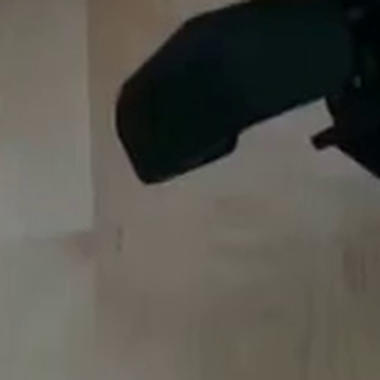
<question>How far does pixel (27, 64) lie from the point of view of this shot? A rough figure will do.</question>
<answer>Roughly 38 centimeters.</answer>
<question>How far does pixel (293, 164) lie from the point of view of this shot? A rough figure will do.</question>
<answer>Roughly 31 centimeters.</answer>
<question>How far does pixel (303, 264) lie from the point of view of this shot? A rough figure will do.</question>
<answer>Roughly 27 centimeters.</answer>
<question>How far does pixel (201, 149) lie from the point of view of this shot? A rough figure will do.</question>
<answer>Roughly 19 centimeters.</answer>
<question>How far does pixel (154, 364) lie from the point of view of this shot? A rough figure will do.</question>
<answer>Roughly 25 centimeters.</answer>
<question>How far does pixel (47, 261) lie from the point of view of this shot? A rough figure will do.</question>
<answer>Roughly 29 centimeters.</answer>
